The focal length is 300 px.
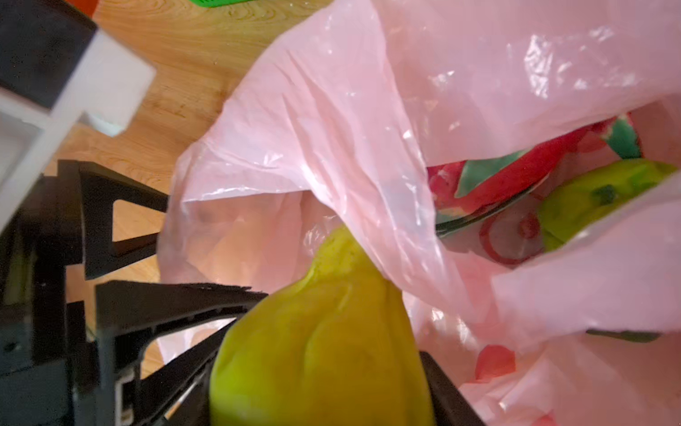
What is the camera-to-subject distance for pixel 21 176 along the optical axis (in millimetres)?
90

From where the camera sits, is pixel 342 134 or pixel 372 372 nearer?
pixel 372 372

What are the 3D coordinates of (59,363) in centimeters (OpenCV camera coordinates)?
(-9.3, 4.6, 9.7)

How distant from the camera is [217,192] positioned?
137mm

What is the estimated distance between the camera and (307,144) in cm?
10.2

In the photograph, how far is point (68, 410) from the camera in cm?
10.5

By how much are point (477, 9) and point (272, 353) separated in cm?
10.6

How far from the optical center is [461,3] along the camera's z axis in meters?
0.091

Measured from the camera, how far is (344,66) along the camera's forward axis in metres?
0.099

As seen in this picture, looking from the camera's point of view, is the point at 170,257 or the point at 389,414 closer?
the point at 389,414

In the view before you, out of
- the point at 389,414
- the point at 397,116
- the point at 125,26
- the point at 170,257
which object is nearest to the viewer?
the point at 389,414

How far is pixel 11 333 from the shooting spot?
0.084 m

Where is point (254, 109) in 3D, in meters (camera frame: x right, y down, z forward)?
(-0.036, -0.040, 0.120)

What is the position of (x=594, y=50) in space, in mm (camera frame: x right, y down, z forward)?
(67, -40, 82)

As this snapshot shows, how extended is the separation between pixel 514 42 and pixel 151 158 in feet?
1.226

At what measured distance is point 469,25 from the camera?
91 mm

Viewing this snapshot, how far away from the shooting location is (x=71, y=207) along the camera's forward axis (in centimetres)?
12.8

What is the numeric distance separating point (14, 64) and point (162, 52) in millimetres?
347

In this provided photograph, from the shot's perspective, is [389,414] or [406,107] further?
[406,107]

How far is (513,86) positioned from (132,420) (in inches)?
6.79

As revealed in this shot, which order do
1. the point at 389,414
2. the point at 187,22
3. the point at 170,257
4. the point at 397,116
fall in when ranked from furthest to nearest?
the point at 187,22 → the point at 170,257 → the point at 397,116 → the point at 389,414

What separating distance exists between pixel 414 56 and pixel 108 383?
0.454 feet

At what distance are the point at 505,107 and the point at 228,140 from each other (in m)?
0.106
